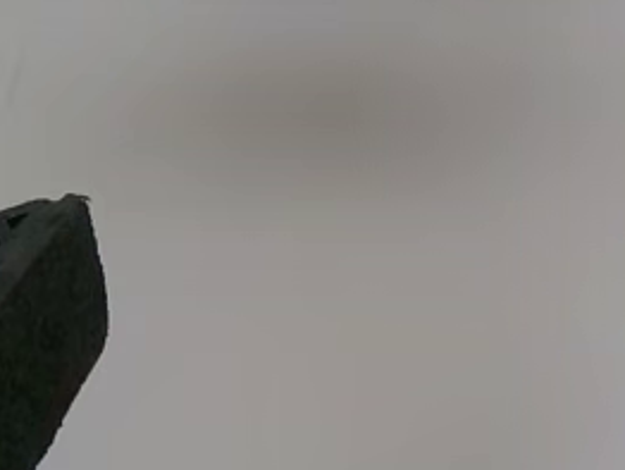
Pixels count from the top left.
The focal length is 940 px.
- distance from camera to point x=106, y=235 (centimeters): 48
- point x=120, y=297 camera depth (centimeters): 47
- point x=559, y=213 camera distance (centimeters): 45
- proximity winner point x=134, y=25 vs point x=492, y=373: point x=492, y=373
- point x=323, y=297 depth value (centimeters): 45
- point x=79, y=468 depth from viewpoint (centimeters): 45
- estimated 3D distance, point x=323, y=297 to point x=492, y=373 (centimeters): 9
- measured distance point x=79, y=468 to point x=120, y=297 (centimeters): 8
